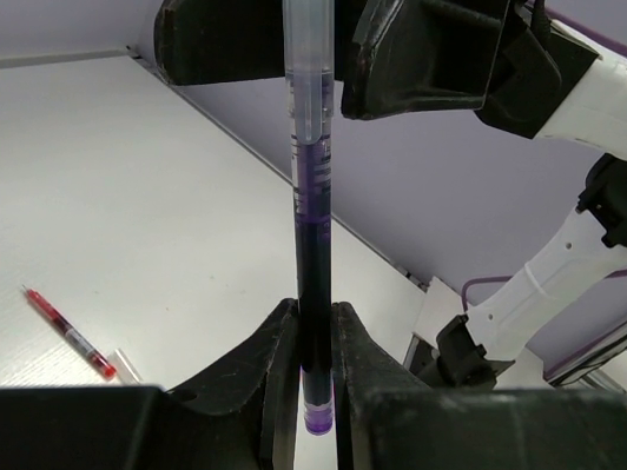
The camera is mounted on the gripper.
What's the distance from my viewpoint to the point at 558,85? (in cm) Roughly 23.5cm.
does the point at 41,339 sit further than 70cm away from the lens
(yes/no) No
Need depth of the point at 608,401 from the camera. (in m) The camera is 0.032m from the point at 608,401.
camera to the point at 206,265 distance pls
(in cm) Maybe 59.9cm.
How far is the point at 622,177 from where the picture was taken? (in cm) Around 40.1cm.
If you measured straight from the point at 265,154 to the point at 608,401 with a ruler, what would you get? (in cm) Best guess: 90.1cm.
